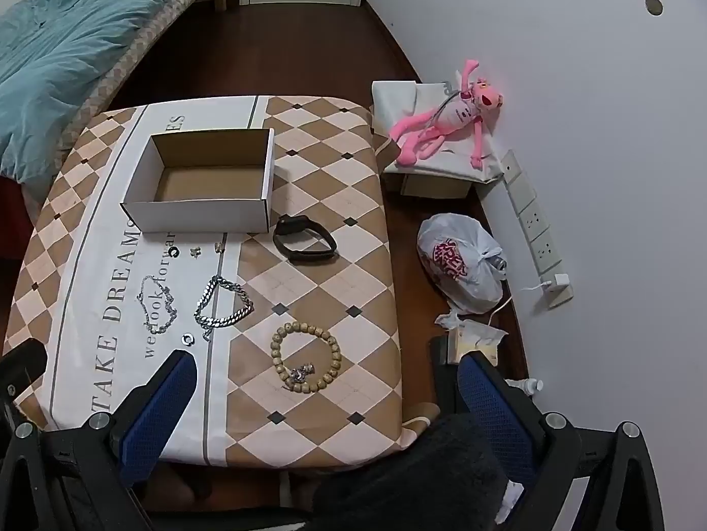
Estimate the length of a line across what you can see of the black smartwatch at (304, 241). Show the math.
Real size ~ 5.6 cm
Edge pixels: (304, 215), (304, 262)
Size in pixels = 262 - 215 = 47 px
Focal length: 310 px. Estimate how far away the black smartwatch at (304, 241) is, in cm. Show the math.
Depth = focal length * real size / size in pixels = 310 * 5.6 / 47 = 36.9 cm
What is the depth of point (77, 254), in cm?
34.7
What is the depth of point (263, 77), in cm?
126.2
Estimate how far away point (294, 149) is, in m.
0.46
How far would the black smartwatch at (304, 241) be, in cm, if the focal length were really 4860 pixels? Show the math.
Depth = focal length * real size / size in pixels = 4860 * 5.6 / 47 = 579.1 cm
